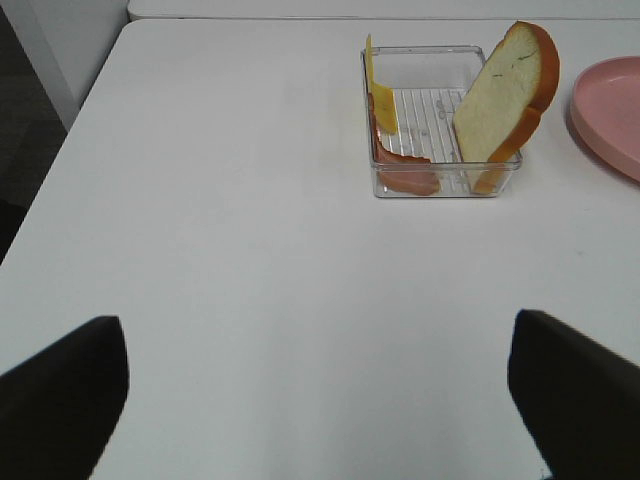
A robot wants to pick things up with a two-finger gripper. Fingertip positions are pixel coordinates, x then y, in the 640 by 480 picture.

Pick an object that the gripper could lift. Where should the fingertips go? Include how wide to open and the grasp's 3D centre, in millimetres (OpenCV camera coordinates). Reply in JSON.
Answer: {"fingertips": [[479, 55], [568, 69]], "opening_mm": 75, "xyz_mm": [180, -137, 437]}

